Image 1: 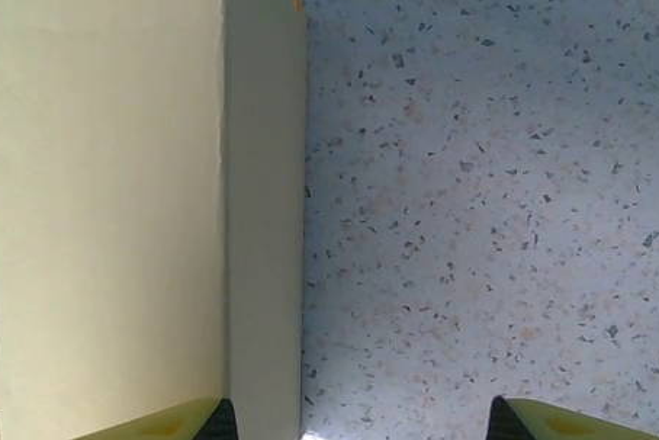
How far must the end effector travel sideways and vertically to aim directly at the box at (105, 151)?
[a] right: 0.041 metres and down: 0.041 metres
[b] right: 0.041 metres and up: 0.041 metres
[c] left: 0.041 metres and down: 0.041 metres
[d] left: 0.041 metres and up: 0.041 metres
d
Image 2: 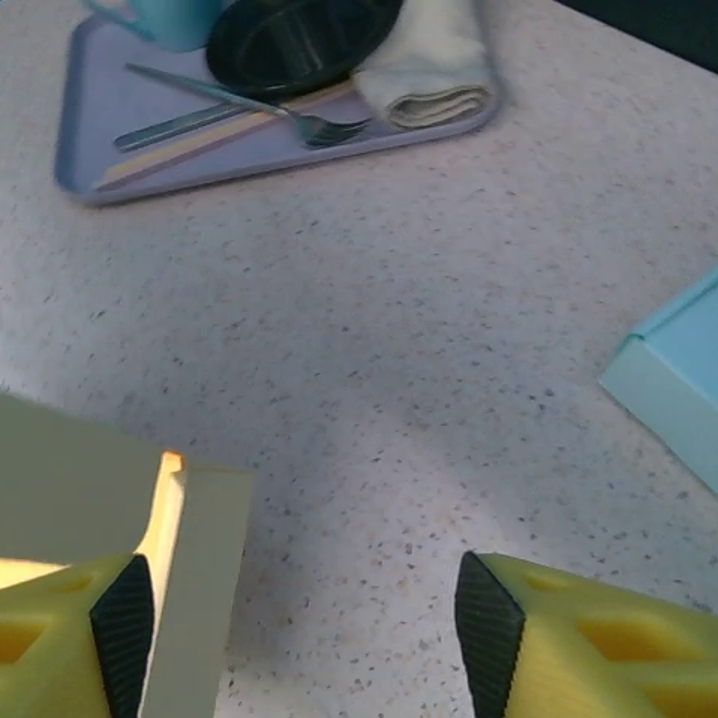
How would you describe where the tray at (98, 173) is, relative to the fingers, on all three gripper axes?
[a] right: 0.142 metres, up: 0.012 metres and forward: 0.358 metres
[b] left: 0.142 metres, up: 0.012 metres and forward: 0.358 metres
b
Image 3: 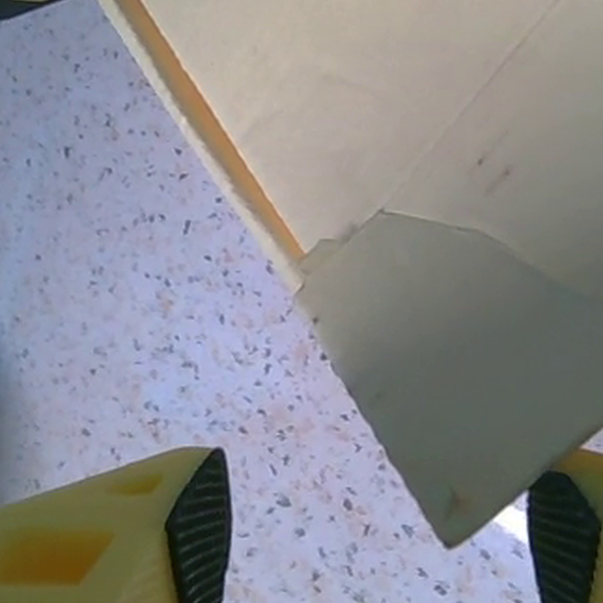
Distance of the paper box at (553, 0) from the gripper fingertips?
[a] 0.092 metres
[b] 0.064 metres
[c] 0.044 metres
b
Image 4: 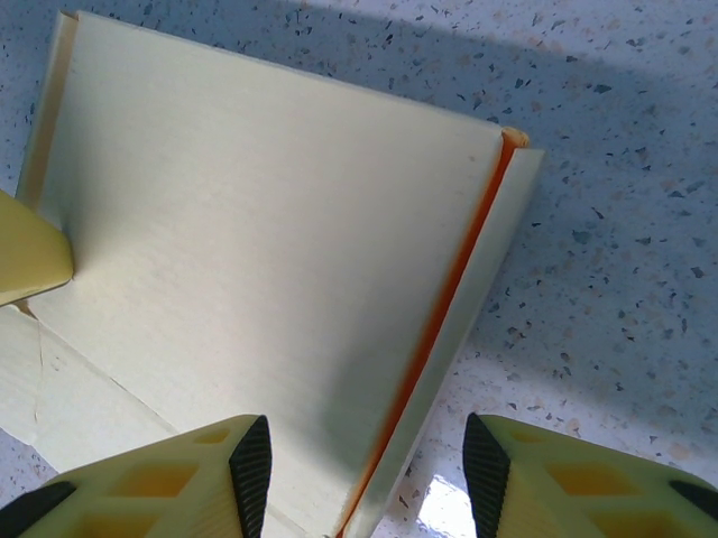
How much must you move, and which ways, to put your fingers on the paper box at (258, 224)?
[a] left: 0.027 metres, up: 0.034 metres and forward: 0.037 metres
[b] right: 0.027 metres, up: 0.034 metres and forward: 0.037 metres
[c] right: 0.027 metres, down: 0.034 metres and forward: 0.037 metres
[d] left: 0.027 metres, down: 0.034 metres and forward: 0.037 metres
a
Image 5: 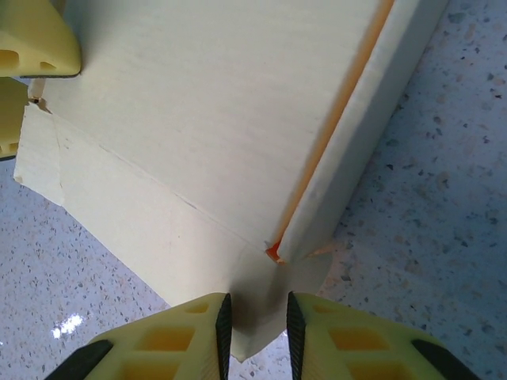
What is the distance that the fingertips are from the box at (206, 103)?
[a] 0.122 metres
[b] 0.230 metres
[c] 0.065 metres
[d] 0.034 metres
c
